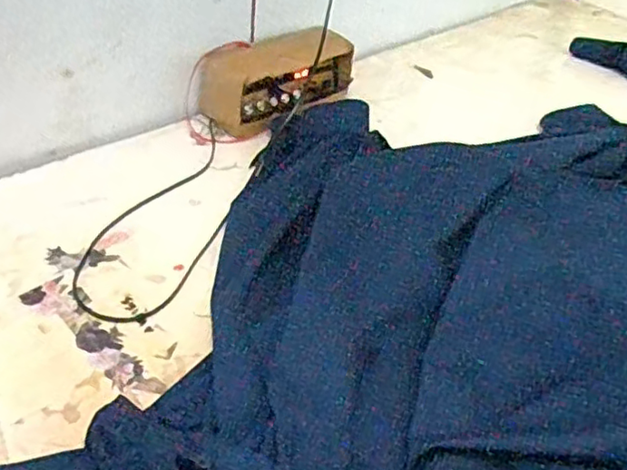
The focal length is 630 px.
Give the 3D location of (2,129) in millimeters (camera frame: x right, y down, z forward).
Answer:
(-306, -104, 616)

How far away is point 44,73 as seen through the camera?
610 mm

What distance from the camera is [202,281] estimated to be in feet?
1.795

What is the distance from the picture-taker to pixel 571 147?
64.3cm

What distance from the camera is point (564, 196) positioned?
595 mm

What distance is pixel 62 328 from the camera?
19.66 inches

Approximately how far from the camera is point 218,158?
2.247 feet

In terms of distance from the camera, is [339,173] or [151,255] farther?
[339,173]

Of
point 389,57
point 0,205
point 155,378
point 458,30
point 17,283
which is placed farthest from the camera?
point 458,30

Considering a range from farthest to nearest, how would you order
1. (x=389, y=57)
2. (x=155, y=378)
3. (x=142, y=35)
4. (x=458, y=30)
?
(x=458, y=30) → (x=389, y=57) → (x=142, y=35) → (x=155, y=378)

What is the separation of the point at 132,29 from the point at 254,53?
0.134 m

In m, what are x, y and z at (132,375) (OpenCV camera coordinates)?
(-0.136, 0.105, 0.471)

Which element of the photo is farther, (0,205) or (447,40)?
(447,40)

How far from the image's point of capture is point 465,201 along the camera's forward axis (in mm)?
596

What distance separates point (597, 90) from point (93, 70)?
663mm

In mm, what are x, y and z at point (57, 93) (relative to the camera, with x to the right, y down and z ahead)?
(-258, -143, 634)

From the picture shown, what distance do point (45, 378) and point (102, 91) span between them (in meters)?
0.328

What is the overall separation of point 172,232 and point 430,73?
18.74 inches

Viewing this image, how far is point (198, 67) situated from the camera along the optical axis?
709 mm

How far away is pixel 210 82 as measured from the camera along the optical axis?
2.326 feet

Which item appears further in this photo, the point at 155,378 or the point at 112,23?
the point at 112,23

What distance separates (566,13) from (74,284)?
37.02 inches

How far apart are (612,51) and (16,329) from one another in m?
0.875
